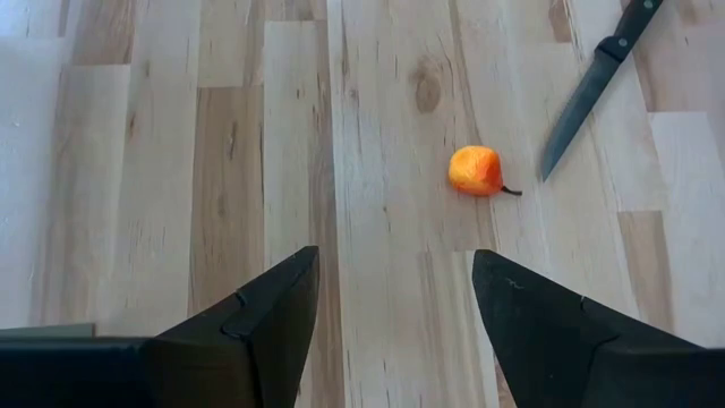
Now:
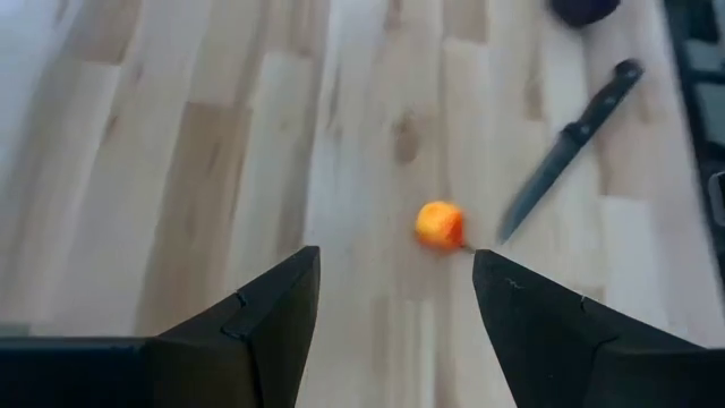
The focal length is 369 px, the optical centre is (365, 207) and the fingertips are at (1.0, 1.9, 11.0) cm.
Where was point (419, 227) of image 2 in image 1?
[452, 176]
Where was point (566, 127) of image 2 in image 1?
[602, 43]
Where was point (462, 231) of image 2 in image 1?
[499, 172]
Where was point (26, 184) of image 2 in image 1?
[66, 195]
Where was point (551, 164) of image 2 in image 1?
[588, 87]
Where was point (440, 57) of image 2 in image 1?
out of view
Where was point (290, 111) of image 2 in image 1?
[302, 78]
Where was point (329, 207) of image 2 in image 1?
[356, 169]
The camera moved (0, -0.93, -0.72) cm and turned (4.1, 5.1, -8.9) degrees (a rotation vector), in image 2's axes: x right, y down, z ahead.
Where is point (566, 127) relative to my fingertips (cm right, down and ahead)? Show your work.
Same point in image 1: (602, 43)
Lens distortion: small, but the point shifts too little to triangulate reliably
Depth by eye ≈ 28.8 cm
Right of the camera ≈ 15.9 cm
Down from the camera ≈ -6.4 cm
Offset = (right, down, depth) − fingertips = (15.9, -6.4, 28.8) − (1.0, 1.9, 11.0) = (14.9, -8.3, 17.8) cm
Would the fingertips close on that exact spot? no
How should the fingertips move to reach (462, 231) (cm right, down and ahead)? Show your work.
Same point in image 1: (499, 172)
Lens distortion: small
Corrected for the turn = (499, 172) rotated by (-4.1, -5.1, 8.9) degrees = (464, 217)
Shift in y = 217 − 231 = -14 px
Pixels from centre = 217 − 207 = 10 px
Depth = (focal length × move down − pixels from centre × move ahead) / shift = (369 × (-0.93) − 10 × (-0.72)) / (-14) = (-343.17 − (-7.2)) / (-14) = -335.97 / (-14) = 24.0 cm
Right of the camera = (x − centre x) × depth / focal length = (462 − 365) × 24.0 / 369 = 6.3 cm
Down from the camera = (y − centre y) × depth / focal length = (231 − 207) × 24.0 / 369 = 1.6 cm
Offset = (right, down, depth) − fingertips = (6.3, 1.6, 24.0) − (1.0, 1.9, 11.0) = (5.3, -0.3, 13.0) cm
Would the fingertips close on that exact spot? no
